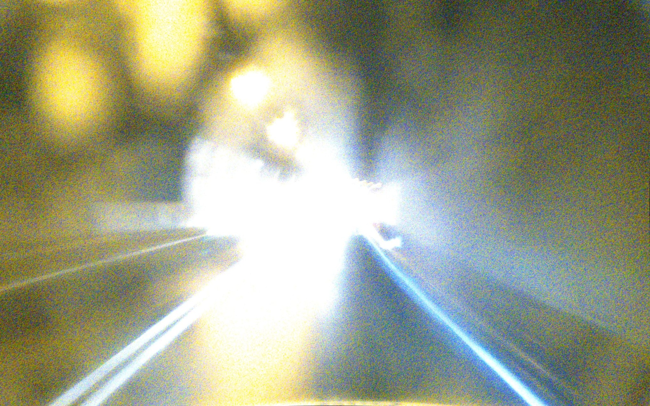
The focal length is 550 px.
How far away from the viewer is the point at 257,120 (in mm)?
25237

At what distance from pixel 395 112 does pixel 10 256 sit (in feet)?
45.1

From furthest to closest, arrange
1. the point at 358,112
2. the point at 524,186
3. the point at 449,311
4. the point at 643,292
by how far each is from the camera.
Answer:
the point at 358,112, the point at 524,186, the point at 449,311, the point at 643,292

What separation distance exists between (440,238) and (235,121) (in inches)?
532

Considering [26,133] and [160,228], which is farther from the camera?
[160,228]

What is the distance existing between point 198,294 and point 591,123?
6.11 meters

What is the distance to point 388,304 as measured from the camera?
7.99 m

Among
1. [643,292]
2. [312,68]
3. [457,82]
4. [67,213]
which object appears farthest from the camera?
[67,213]

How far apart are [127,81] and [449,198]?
962 centimetres

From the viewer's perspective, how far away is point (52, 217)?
18729 mm

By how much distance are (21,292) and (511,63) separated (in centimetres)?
916

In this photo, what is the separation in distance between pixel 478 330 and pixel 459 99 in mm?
7379

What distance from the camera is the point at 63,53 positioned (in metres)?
15.1

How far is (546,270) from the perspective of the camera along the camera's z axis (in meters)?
7.97

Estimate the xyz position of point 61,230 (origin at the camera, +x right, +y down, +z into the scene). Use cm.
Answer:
(-948, 102, 1927)

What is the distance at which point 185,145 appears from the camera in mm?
26369

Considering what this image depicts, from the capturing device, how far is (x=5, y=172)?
53.3 ft

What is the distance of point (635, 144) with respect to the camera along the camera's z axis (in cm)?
595

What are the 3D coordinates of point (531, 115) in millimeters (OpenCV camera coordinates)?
(3238, -1286, 8793)

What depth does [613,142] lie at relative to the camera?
6396 millimetres

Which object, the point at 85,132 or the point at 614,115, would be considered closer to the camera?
the point at 614,115

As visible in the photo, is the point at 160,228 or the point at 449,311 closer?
the point at 449,311

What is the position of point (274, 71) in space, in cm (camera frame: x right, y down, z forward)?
(-159, -347, 1554)
